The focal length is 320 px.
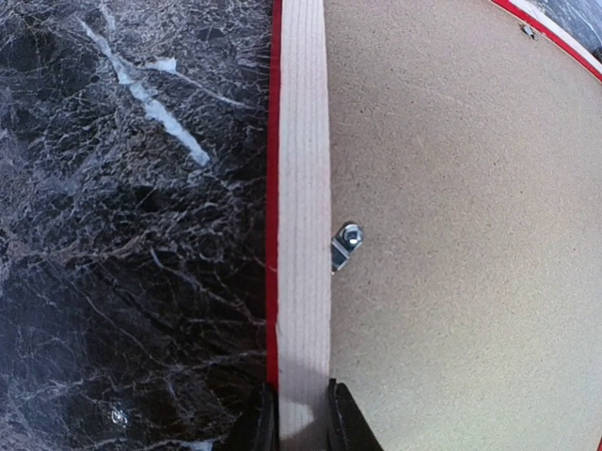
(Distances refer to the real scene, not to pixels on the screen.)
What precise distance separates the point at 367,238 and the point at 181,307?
0.215 ft

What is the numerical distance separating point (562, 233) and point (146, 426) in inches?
8.50

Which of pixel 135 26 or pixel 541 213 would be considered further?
pixel 541 213

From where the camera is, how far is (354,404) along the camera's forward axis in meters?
0.074

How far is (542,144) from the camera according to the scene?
5.39 inches

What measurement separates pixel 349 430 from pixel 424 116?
0.113 metres

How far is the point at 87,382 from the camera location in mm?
86

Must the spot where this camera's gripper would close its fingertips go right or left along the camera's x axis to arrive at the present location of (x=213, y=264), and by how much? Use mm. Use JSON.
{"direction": "left", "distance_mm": 28}

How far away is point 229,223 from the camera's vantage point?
0.104 metres

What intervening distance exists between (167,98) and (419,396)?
0.474 feet

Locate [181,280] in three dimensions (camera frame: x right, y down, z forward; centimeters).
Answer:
(-3.6, 1.7, 9.9)

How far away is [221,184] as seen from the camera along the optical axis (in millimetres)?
104

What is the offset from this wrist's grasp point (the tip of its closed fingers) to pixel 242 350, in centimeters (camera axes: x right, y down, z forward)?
(-1.9, -1.2, 1.0)

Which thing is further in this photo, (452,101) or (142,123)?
(452,101)

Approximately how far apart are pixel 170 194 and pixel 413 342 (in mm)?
99

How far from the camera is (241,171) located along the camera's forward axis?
10.6 centimetres

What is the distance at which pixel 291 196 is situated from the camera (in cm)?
8.8

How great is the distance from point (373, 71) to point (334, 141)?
3.7 cm

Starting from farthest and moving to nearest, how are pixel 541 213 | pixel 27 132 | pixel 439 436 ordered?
pixel 541 213 > pixel 439 436 > pixel 27 132

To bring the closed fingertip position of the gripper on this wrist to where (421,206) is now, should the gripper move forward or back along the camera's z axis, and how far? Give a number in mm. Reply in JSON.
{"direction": "forward", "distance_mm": 20}

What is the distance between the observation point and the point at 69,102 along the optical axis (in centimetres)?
9.1

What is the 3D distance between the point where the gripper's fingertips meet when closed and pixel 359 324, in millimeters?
31

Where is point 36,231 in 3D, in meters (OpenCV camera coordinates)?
(-0.087, 0.002, 0.086)

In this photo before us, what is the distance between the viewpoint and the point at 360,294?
104 millimetres

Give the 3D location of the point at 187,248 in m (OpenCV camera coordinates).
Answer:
(-0.034, 0.007, 0.100)

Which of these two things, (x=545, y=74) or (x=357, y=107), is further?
(x=545, y=74)

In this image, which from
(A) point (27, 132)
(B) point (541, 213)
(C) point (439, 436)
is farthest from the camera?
(B) point (541, 213)
